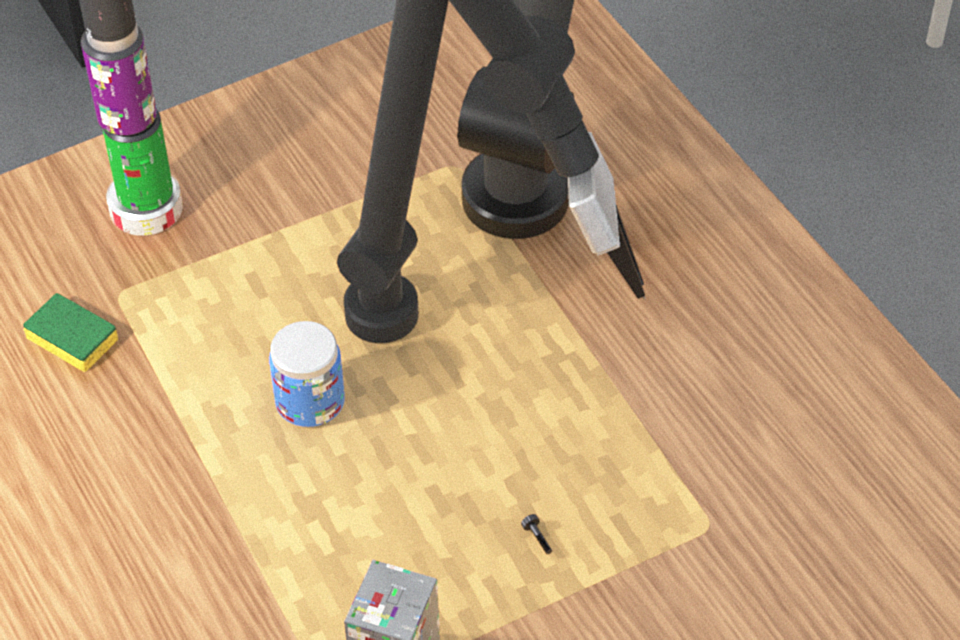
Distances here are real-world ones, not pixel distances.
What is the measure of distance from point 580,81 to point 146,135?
1.872ft

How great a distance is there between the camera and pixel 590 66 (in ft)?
8.39

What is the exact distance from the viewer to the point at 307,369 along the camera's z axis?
2135mm

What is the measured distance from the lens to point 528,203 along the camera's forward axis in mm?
2366

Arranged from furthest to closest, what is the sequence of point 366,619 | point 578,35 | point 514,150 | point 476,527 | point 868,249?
point 868,249 → point 578,35 → point 514,150 → point 476,527 → point 366,619

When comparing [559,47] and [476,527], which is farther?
[476,527]

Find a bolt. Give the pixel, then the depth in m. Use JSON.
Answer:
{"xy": [532, 526], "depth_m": 2.113}

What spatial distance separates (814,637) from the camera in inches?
80.46

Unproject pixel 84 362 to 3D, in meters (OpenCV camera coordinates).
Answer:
(-0.434, 0.047, 2.247)

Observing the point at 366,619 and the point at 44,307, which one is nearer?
the point at 366,619

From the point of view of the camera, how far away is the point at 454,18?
2.62 metres

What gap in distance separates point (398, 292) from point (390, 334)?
1.93 inches

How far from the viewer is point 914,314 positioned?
3132 millimetres

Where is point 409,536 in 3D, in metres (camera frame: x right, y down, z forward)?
(-0.073, 0.224, 2.121)

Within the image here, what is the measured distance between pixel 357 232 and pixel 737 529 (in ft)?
1.68

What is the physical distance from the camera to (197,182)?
7.999 ft

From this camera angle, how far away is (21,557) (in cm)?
210.8

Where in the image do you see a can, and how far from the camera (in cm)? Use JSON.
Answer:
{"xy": [140, 167], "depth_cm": 230.1}

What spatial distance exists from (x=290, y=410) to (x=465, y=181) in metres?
0.38
